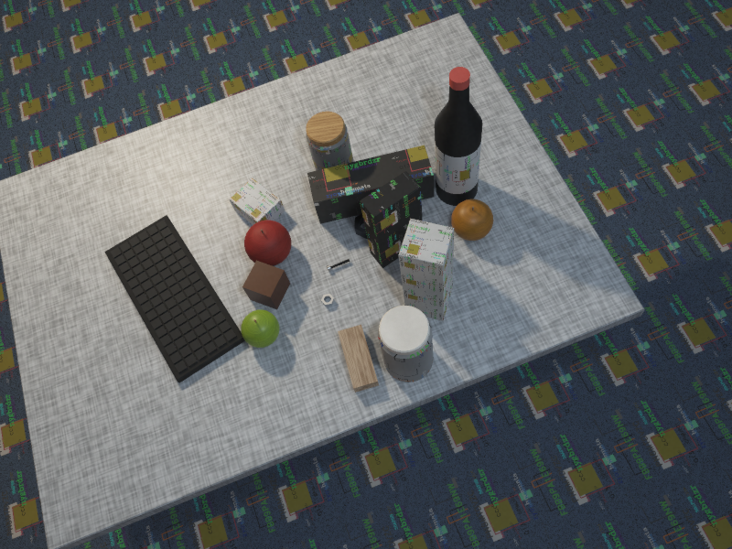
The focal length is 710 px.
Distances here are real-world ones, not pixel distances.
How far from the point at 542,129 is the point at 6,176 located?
1830mm

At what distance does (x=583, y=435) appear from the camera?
1874 millimetres

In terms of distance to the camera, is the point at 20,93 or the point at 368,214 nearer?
the point at 368,214

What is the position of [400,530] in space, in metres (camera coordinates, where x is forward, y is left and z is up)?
(1.816, -0.088, -0.657)

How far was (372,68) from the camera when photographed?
4.699 ft

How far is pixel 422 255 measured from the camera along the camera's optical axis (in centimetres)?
100.0

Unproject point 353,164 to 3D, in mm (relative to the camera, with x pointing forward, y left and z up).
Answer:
(1247, 22, 195)

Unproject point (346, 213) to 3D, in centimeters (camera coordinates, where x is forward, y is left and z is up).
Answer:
(127.2, 3.5, 10.9)

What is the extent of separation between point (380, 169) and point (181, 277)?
0.398 meters

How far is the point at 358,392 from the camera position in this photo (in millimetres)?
1141

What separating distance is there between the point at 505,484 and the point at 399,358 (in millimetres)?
965

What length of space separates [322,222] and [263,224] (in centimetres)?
12.0

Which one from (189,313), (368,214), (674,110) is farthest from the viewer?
(674,110)

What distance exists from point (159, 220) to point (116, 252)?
0.315ft

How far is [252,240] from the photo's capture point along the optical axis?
120.3 centimetres

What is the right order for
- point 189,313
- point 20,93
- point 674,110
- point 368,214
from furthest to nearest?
point 20,93 > point 674,110 > point 189,313 > point 368,214

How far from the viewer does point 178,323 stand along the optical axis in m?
1.208

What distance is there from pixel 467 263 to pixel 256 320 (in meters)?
0.372

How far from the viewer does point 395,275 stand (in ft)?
4.018

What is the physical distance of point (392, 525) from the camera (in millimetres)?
1823

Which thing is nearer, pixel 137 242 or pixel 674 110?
pixel 137 242

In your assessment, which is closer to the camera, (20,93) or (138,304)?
(138,304)

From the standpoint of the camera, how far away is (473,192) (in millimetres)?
1256
